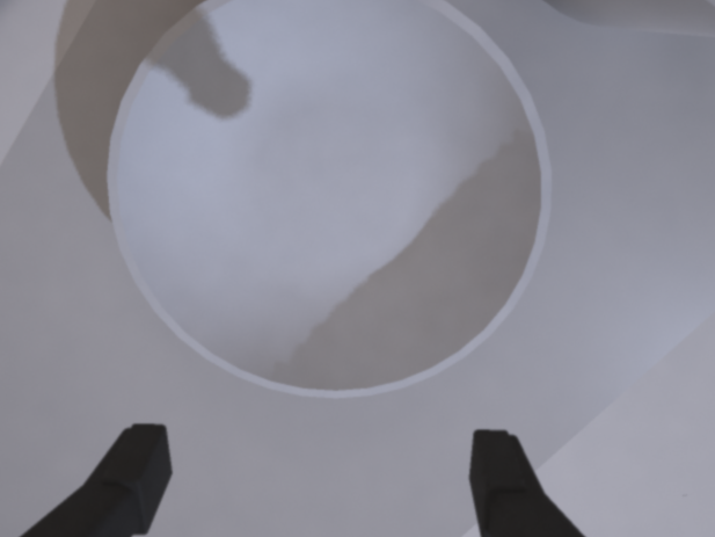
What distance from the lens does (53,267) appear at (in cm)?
23.7

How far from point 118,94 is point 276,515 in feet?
0.604

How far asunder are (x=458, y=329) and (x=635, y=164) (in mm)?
83

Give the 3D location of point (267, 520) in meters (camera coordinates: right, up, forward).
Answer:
(-0.040, -0.111, 0.280)

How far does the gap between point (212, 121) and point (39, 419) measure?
14.9 cm

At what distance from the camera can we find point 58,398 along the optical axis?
10.18 inches

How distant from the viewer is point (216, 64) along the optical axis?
0.191m

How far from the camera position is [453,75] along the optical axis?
191mm

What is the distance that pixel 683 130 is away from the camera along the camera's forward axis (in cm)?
21.2

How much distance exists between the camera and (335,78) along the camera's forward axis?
0.204 m

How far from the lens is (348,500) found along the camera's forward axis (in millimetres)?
275

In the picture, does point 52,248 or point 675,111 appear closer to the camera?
point 675,111

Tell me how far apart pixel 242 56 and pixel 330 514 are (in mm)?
193

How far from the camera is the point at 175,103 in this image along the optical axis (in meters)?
0.194

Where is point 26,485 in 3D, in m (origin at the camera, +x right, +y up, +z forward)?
(-0.143, -0.094, 0.276)

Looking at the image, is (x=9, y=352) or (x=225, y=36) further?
(x=9, y=352)

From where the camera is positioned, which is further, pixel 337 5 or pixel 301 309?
pixel 301 309

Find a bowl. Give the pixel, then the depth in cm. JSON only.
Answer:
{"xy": [329, 186], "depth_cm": 21.8}
